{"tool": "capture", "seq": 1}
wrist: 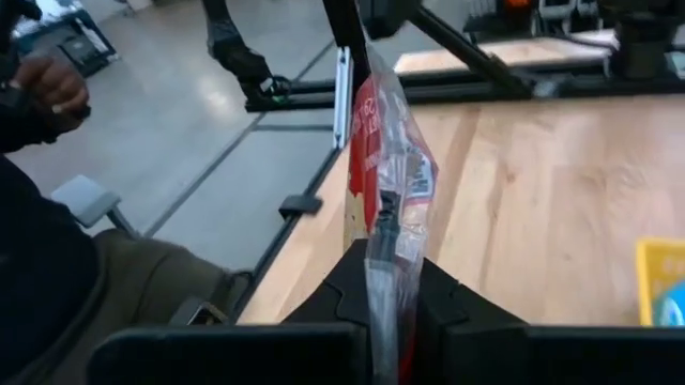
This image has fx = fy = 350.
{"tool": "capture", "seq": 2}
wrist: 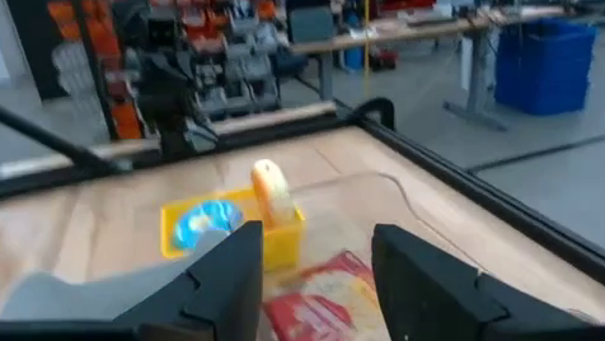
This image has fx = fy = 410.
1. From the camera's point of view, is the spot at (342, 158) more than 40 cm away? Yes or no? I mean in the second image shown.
Yes.
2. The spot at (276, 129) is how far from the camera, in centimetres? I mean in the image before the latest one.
About 237 cm.
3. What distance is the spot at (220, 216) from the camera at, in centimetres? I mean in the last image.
About 44 cm.
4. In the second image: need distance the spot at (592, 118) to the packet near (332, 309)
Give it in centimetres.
About 325 cm.
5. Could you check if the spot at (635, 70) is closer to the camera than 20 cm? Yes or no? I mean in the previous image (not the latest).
No.
